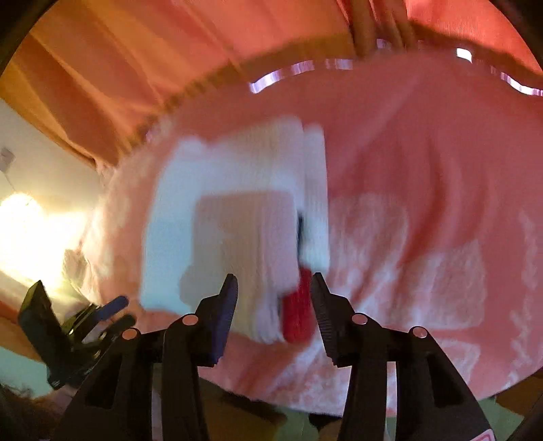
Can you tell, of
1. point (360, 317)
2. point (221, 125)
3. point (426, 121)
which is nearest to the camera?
point (360, 317)

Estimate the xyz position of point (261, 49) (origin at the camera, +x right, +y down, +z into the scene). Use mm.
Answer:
(-18, -384, 328)

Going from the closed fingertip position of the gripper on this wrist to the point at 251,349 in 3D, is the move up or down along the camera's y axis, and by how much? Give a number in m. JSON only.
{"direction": "down", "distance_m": 0.107}

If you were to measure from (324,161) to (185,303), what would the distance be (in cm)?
24.8

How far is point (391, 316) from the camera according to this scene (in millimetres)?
172

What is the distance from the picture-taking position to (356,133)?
0.261 metres

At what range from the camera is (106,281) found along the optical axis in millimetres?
435

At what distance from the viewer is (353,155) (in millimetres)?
251

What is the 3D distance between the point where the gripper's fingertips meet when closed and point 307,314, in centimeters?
9.5

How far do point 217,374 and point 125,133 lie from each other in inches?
30.26

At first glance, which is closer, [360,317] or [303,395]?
[360,317]

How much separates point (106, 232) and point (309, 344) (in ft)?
2.179

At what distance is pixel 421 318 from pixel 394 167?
0.179 m

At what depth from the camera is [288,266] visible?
0.652 ft

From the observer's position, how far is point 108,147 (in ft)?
1.892

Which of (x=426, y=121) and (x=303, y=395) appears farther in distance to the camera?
(x=426, y=121)

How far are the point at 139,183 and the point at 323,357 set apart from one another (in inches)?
23.54

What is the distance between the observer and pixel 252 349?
8.65 inches

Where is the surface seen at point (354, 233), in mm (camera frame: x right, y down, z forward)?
(92, 5, 217)

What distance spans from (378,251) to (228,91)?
54.2 cm

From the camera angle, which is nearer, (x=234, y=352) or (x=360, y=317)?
(x=360, y=317)

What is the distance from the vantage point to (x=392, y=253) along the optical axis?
193mm

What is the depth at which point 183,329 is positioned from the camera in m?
0.071

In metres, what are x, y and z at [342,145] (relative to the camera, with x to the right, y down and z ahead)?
(0.100, -0.116, 0.264)

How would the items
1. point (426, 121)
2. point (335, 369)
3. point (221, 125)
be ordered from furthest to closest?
point (221, 125), point (426, 121), point (335, 369)

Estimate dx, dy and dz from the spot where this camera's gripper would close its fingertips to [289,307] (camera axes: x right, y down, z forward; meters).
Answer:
(0.018, 0.042, 0.069)

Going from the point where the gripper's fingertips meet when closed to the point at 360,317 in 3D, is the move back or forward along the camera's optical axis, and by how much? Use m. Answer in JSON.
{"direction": "back", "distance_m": 0.053}
